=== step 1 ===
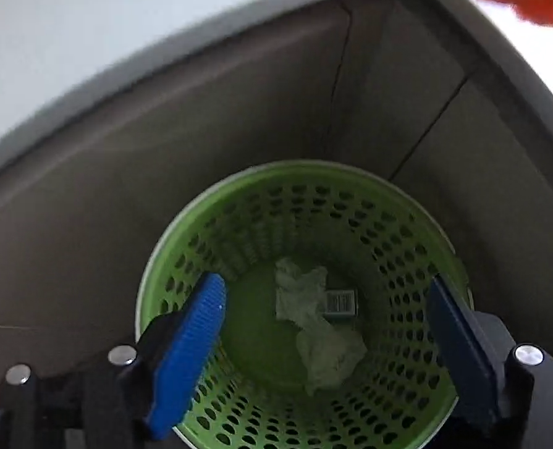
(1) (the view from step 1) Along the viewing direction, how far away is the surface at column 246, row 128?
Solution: Roughly 300 mm.
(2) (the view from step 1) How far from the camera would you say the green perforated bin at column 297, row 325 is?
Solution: Roughly 487 mm.
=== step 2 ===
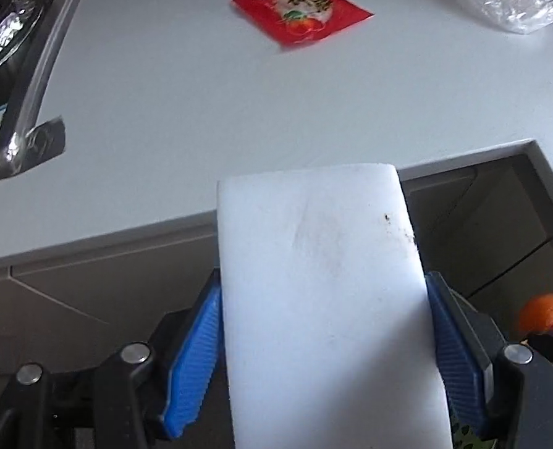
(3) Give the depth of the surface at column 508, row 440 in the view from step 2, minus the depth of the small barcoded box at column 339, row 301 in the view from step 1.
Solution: -436 mm.
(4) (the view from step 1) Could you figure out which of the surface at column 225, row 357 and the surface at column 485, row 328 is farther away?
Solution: The surface at column 225, row 357.
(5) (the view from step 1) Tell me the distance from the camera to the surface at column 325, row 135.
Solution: Roughly 404 mm.
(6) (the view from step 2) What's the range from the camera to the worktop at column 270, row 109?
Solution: Roughly 277 mm.
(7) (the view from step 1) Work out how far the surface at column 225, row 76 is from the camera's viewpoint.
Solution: Roughly 222 mm.
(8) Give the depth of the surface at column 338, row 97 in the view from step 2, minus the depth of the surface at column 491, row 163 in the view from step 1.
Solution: 39 mm.
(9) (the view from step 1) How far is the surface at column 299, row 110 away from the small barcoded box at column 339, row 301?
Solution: Roughly 267 mm.
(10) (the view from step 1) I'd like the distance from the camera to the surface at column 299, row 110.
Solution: Roughly 321 mm.
